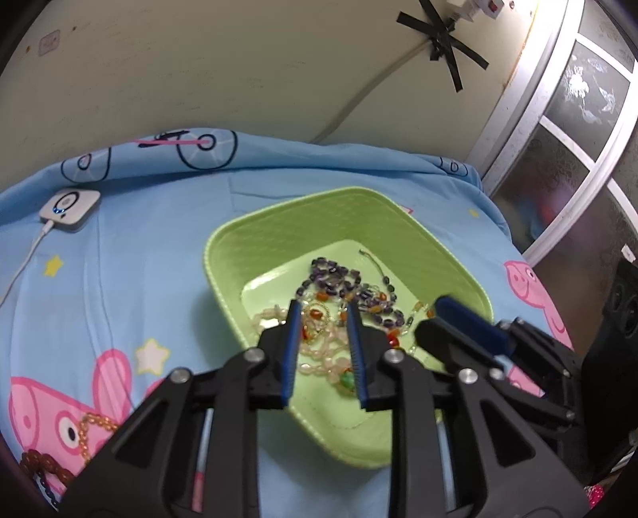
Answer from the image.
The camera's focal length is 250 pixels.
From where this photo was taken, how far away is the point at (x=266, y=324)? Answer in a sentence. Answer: The z-distance from the camera to the point at (x=266, y=324) is 16.2 cm.
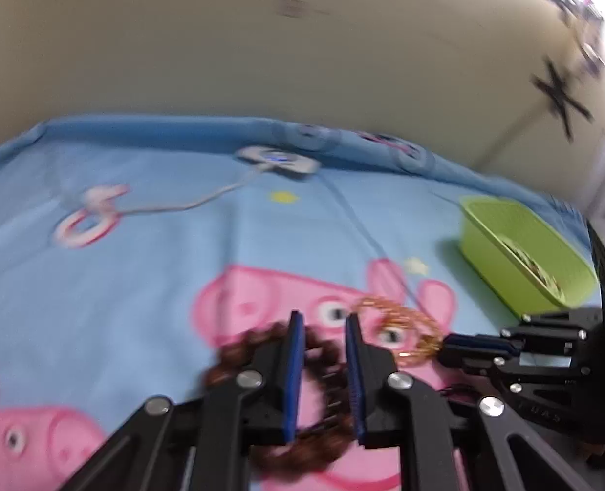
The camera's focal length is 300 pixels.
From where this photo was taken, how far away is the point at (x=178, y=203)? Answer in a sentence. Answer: The z-distance from the camera to the point at (x=178, y=203) is 27.5 cm.
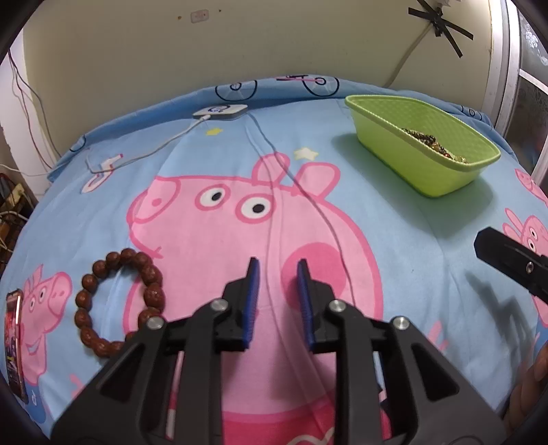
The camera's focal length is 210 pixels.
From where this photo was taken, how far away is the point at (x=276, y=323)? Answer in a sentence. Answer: The z-distance from the camera to the point at (x=276, y=323) is 10.7 cm.
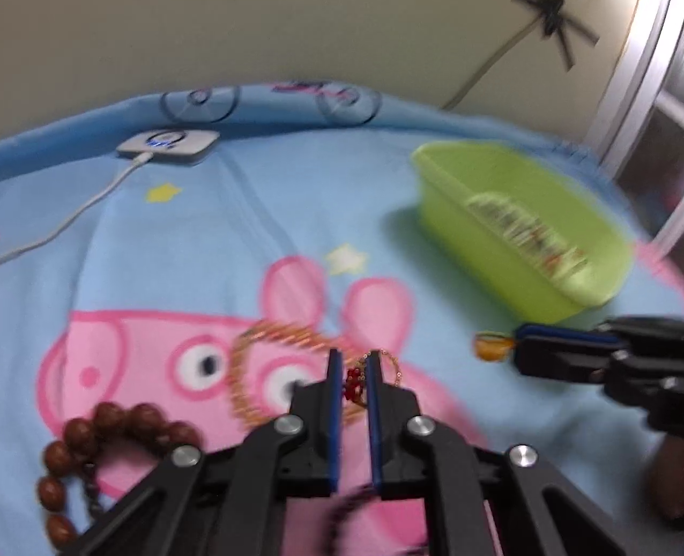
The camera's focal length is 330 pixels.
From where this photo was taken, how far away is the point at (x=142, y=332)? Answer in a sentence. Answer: The z-distance from the camera to the point at (x=142, y=332) is 14.6 cm.
